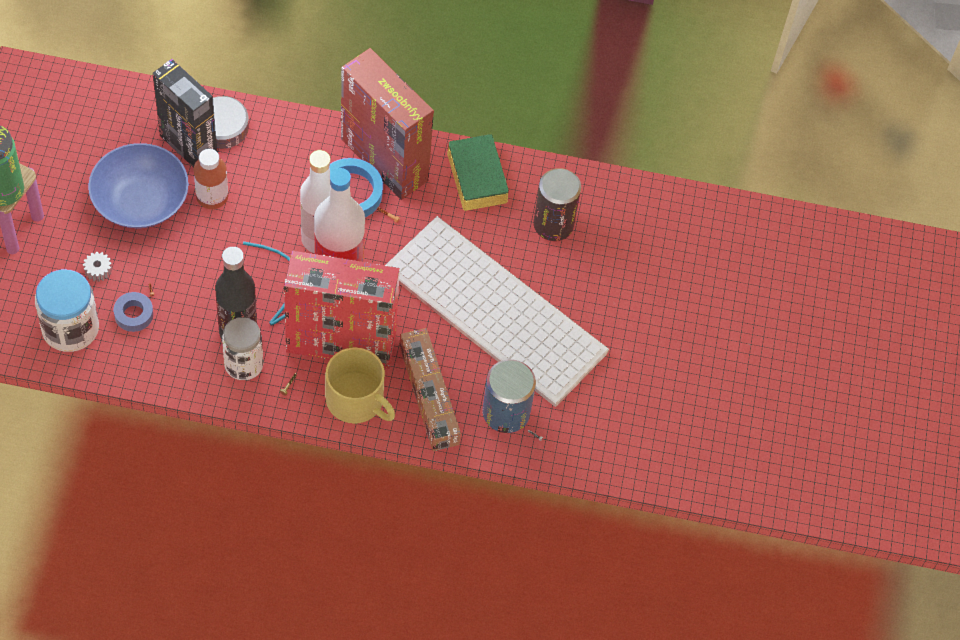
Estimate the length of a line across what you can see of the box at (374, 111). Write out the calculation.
Physical size ≈ 20.5 cm
Edge pixels: (341, 77), (429, 167)
Size in pixels = √((429 − 341)² + (167 − 77)²) = 126 px
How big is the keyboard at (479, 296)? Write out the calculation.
Physical size ≈ 35.7 cm
Edge pixels: (410, 242), (582, 378)
Size in pixels = √((582 − 410)² + (378 − 242)²) = 219 px
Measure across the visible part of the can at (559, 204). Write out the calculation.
Physical size ≈ 6.3 cm
Edge pixels: (537, 201), (577, 208)
Size in pixels = √((577 − 537)² + (208 − 201)²) = 41 px
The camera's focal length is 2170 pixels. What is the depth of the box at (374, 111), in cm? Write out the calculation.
Distance from the camera = focal length × physical size ÷ size in pixels = 2170 × 20.5 ÷ 126 = 353.1 cm
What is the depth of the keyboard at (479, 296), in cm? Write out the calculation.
Distance from the camera = focal length × physical size ÷ size in pixels = 2170 × 35.7 ÷ 219 = 353.7 cm
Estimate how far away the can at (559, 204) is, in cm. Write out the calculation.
Distance from the camera = focal length × physical size ÷ size in pixels = 2170 × 6.3 ÷ 41 = 333.4 cm
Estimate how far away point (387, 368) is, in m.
3.37
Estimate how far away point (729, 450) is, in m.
3.34
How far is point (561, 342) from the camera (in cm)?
339.1
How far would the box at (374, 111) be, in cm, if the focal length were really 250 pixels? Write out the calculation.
Distance from the camera = focal length × physical size ÷ size in pixels = 250 × 20.5 ÷ 126 = 40.7 cm
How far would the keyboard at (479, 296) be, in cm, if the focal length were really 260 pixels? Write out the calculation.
Distance from the camera = focal length × physical size ÷ size in pixels = 260 × 35.7 ÷ 219 = 42.4 cm
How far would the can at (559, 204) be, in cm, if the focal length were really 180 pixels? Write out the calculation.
Distance from the camera = focal length × physical size ÷ size in pixels = 180 × 6.3 ÷ 41 = 27.7 cm
